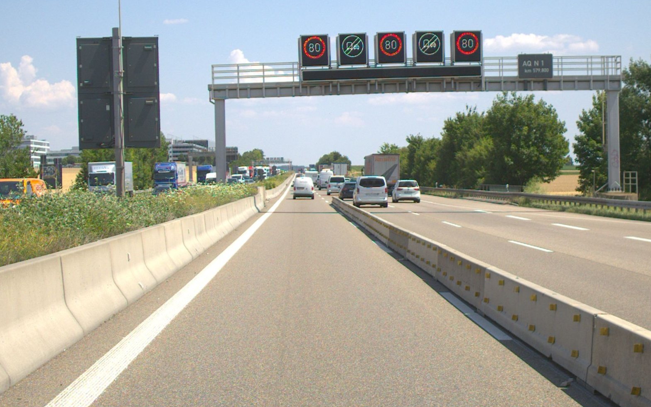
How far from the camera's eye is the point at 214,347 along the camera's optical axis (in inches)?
521

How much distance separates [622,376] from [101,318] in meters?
6.43

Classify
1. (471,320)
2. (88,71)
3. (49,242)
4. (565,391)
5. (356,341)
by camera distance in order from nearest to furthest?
(565,391) → (356,341) → (49,242) → (471,320) → (88,71)

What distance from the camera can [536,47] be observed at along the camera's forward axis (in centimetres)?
7134

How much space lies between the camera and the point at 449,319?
16047mm

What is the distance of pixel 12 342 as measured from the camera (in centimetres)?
1087

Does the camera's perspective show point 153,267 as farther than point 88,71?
No

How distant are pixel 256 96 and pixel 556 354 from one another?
60104 mm

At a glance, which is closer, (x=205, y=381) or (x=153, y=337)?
(x=205, y=381)

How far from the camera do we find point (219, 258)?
2832 centimetres

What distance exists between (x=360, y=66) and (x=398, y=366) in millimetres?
59565

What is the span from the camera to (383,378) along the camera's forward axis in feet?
36.6

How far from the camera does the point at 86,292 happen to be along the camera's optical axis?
14.6 meters

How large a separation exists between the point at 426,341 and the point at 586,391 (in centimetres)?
337

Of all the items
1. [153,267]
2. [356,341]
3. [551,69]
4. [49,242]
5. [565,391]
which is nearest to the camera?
[565,391]

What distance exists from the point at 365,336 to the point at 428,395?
13.3 ft

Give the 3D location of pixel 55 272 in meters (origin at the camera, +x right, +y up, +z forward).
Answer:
(-2.47, -0.62, 13.02)

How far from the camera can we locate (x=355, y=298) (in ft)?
62.1

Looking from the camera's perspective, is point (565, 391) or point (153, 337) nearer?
point (565, 391)

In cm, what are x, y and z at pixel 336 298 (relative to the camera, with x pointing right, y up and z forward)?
(14, -126, 1896)

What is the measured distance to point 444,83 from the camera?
7175cm

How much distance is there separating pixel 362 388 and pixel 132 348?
10.3 feet

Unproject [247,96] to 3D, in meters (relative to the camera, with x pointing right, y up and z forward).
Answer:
(-3.91, 5.38, 71.72)
